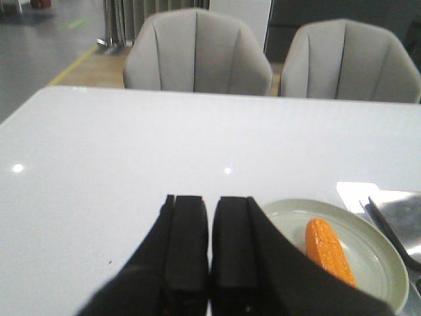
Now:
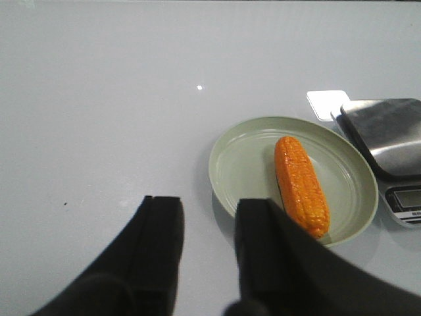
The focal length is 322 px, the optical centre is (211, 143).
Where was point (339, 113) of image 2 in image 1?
[368, 202]
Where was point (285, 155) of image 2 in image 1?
[316, 235]
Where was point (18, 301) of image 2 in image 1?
out of view
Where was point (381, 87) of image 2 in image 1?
[410, 181]
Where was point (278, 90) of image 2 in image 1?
[309, 176]
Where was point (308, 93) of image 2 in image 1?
[339, 183]
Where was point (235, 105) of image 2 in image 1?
[268, 186]
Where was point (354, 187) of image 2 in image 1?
[385, 275]
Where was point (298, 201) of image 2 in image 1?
hidden
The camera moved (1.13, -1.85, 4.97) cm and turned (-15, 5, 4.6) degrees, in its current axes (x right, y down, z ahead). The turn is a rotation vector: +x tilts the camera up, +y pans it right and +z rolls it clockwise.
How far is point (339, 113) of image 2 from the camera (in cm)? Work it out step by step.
Same point in image 1: (368, 202)
Lens distortion: small
Without the rotation = (368, 202) rotated by (15, -5, -4.6) degrees = (334, 105)
Disparity in y = 105 - 113 = -8 px, too small to triangulate
Depth ≈ 46.1 cm
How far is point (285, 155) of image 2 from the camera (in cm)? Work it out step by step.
Same point in image 1: (316, 235)
Lens distortion: small
Without the rotation = (316, 235) rotated by (15, -5, -4.6) degrees = (286, 140)
Disparity in y = 140 - 155 = -15 px
Pixels from centre = 140 - 143 = -3 px
Depth = (focal length × move down - pixels from centre × move ahead) / disparity = (322 × (-1.85) - (-3) × 4.97) / (-15) = (-595.7 - (-14.91)) / (-15) = -580.79 / (-15) = 38.7 cm
